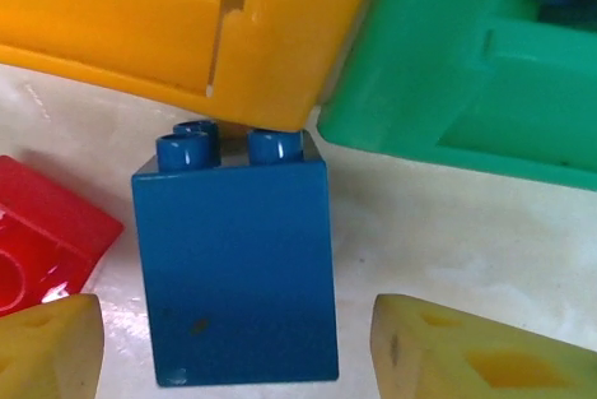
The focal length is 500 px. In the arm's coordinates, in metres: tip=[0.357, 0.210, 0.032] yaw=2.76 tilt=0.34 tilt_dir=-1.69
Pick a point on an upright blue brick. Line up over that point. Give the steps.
Upright blue brick: at (234, 265)
Going straight down, the gripper lands at: (237, 319)
Gap right in the image ≈ -0.001 m
Gap up in the image ≈ 0.015 m
Image right, in the arm's axes = (cos(yaw), sin(yaw)) = (cos(2.76), sin(2.76)) = (-0.928, 0.372)
Image up, in the arm's axes = (-sin(yaw), cos(yaw)) = (-0.372, -0.928)
Move = gap right × image right + gap up × image up = -0.001 × (-0.928, 0.372) + 0.015 × (-0.372, -0.928) = (-0.005, -0.014) m
Goal = tip + move = (0.357, 0.210) + (-0.005, -0.014) = (0.352, 0.196) m
Length of the move = √((-0.005)² + (-0.014)²) = 0.015 m
Already lined up (within 0.02 m)? 0.015 < 0.02, so yes
